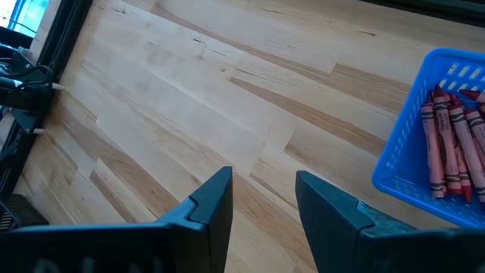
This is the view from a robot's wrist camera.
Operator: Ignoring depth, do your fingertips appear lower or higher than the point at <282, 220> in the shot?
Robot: Higher.
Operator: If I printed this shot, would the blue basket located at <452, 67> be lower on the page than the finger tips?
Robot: No.
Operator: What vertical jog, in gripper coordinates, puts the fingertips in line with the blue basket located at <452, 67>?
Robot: Up by 40 mm.
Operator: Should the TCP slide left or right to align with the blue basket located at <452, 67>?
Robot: Right.
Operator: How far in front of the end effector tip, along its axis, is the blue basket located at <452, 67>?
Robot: 97 mm.
